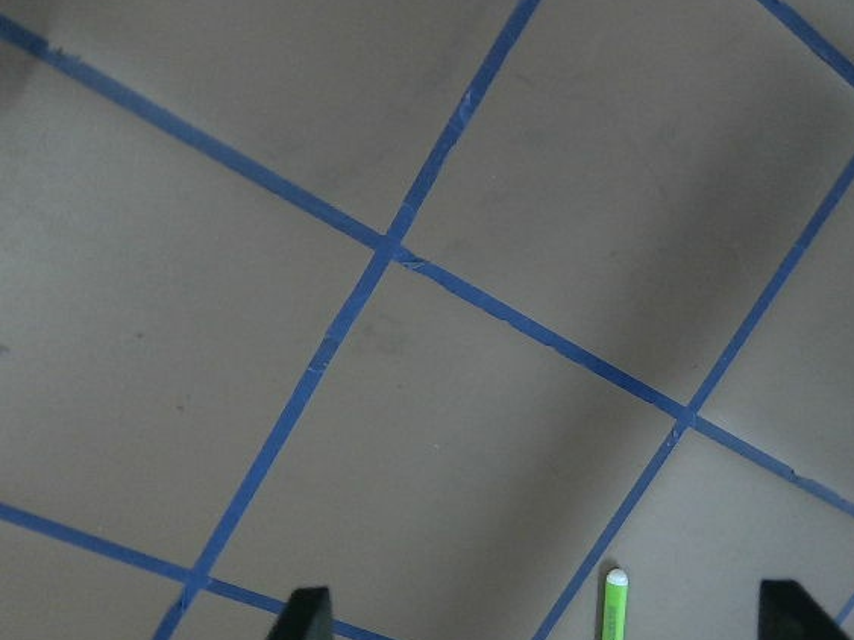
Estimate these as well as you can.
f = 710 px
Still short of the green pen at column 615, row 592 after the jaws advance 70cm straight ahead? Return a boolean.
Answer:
false
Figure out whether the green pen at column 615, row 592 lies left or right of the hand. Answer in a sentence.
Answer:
Compared with the jaws, the green pen at column 615, row 592 is off to the right.
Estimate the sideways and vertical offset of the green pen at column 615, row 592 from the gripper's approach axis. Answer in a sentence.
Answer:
Aligning the claw with the green pen at column 615, row 592 in the tool frame takes 7.7cm right and 15.6cm down.
